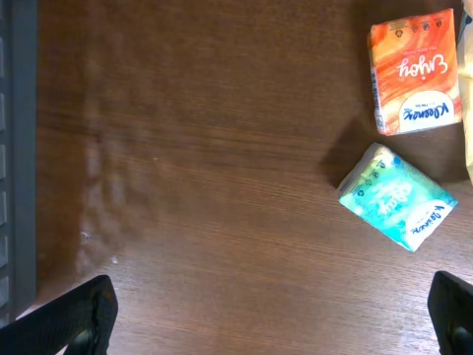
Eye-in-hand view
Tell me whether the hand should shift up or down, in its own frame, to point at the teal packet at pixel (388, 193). Down.
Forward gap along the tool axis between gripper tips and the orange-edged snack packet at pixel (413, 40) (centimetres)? About 15.7 centimetres.
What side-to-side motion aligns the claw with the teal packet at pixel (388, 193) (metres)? Right by 0.084 metres.
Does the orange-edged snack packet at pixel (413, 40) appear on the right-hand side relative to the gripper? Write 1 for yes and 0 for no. 1
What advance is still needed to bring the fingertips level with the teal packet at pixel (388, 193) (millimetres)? About 136 millimetres.
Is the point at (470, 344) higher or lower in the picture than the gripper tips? Lower.
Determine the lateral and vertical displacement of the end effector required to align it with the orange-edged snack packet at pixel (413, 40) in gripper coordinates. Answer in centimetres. Right by 9.1 centimetres, up by 6.1 centimetres.
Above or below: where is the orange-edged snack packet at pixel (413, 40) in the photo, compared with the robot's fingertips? Above.
